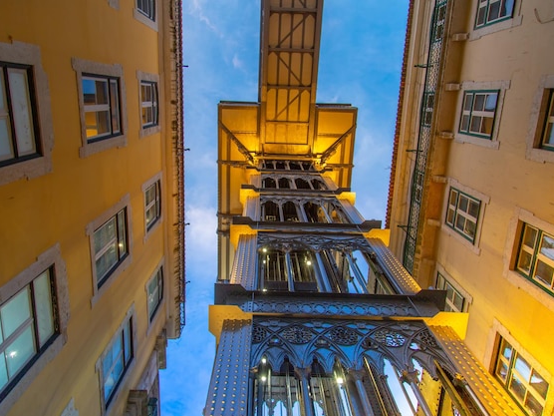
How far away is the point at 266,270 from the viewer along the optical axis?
13.3 metres

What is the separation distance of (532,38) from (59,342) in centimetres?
1218

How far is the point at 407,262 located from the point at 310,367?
32.9ft

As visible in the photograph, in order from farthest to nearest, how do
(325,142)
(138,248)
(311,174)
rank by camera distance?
(325,142) → (311,174) → (138,248)

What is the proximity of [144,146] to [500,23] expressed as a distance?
10.9 metres

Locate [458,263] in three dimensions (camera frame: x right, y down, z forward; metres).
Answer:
(5.91, 1.82, 12.59)

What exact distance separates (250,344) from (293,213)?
13.5m

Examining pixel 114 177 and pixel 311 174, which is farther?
pixel 311 174

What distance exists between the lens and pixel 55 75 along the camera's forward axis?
21.0 ft

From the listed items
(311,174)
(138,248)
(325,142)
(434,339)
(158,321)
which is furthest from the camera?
(325,142)

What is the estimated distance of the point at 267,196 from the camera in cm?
1606

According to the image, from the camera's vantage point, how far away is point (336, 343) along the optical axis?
23.6 ft

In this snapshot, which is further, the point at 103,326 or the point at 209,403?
the point at 103,326

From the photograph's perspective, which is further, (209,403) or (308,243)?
(308,243)

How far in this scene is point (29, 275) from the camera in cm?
574

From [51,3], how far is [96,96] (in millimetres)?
2322

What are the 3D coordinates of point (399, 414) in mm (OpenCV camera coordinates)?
(2044, 3462, 6456)

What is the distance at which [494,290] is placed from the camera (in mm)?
10388

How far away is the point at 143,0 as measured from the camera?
11.4 m

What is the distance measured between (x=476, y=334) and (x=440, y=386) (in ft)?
15.5

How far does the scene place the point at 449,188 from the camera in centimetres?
1359

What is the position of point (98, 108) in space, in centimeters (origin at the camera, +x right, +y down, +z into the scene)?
(-396, -221, 827)

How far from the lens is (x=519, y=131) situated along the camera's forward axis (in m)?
9.65
